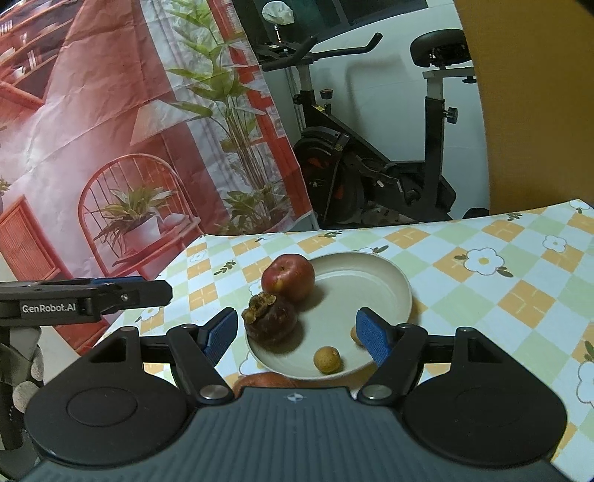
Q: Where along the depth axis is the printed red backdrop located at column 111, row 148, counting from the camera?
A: 27.8 inches.
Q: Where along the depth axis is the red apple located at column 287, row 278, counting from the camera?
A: 12.2 inches.
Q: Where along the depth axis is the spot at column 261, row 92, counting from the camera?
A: 38.5 inches.
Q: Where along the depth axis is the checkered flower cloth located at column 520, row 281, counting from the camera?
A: 9.1 inches.
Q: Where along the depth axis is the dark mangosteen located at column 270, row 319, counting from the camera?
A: 10.7 inches.
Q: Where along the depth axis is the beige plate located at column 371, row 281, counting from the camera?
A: 12.7 inches.
